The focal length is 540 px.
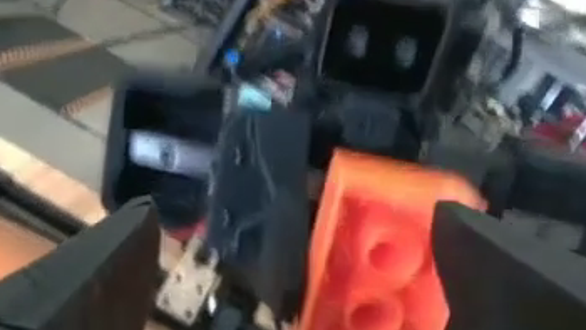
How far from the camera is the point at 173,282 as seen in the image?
669mm

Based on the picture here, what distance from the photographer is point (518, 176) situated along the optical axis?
0.652 ft

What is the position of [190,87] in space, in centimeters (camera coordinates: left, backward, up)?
(3.8, -19.7, 2.8)

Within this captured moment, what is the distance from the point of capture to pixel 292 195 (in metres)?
0.164

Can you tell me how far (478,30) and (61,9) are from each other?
4.772m

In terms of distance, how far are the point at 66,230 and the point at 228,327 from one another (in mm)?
231

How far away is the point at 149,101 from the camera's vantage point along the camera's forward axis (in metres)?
0.197

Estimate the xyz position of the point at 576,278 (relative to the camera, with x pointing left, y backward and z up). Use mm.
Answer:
(-37, -76, -15)

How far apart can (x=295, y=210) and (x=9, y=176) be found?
25.05 inches

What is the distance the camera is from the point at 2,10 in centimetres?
364.9

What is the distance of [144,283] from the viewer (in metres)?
0.095

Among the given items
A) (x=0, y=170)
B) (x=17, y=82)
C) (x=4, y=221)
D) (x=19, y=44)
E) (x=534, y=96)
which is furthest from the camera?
(x=534, y=96)

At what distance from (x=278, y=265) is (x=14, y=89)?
10.023ft

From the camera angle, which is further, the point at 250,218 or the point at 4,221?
the point at 4,221

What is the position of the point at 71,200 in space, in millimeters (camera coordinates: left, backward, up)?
(305, -725, -48)

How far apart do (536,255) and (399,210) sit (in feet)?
0.130

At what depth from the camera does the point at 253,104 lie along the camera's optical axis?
185 mm

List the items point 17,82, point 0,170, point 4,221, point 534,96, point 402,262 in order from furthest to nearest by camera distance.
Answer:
point 534,96
point 17,82
point 0,170
point 4,221
point 402,262

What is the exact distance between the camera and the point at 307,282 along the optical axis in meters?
0.135

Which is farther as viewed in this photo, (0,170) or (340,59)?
(0,170)

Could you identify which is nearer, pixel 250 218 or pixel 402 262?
pixel 402 262

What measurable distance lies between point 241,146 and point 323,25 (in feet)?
0.185

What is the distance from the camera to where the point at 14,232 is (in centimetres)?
55.4
